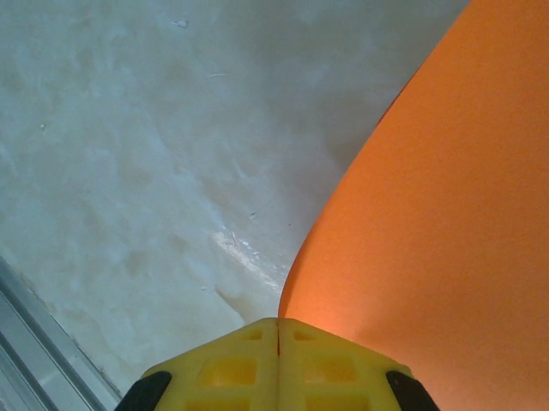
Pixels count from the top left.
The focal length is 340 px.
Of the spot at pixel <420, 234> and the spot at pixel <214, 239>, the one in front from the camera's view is the spot at pixel <420, 234>.
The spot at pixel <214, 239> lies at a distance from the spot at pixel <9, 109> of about 168 millimeters.
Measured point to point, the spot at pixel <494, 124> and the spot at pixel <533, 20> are 31 millimeters apart.
